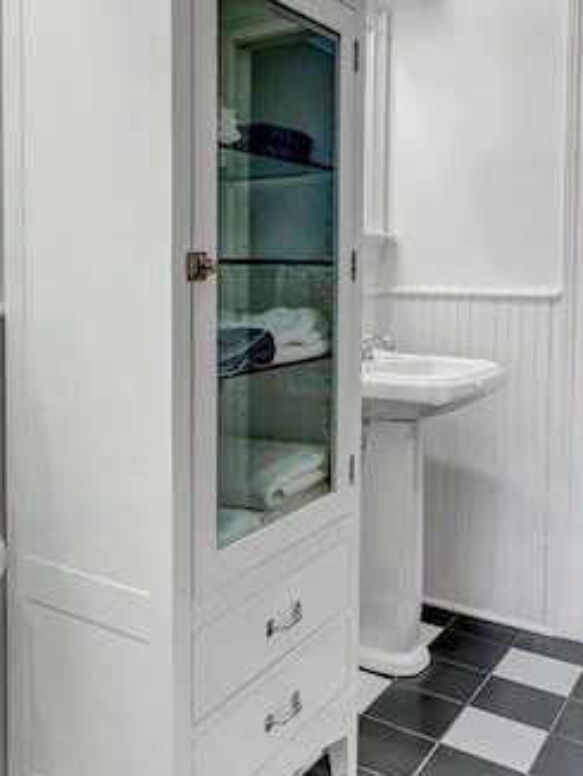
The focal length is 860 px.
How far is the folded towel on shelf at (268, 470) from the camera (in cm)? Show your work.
Edges: (219, 475), (328, 475)
Actual size ~ 21.7 cm
Size in the image = 328 - 219 = 109 px
Depth = focal length * actual size / size in the image = 860 * 21.7 / 109 = 171.2 cm
